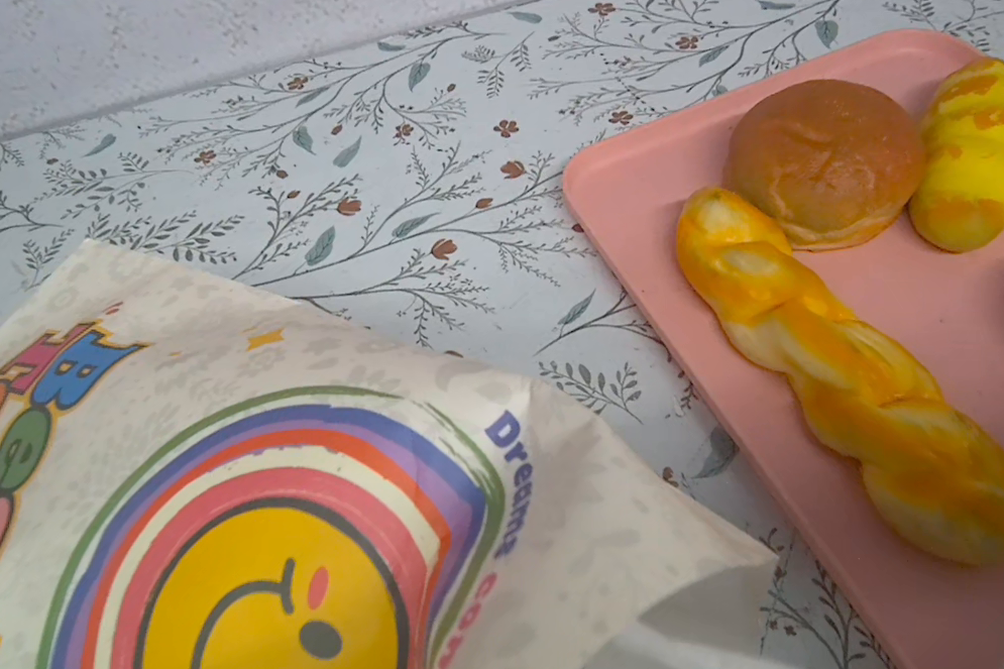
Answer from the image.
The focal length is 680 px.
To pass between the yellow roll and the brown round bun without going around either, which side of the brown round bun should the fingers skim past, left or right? Right
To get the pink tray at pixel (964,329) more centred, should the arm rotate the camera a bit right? Yes
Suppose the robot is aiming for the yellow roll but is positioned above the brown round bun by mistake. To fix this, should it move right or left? Right
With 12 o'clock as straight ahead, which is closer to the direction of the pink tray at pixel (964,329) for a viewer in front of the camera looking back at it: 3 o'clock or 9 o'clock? 9 o'clock
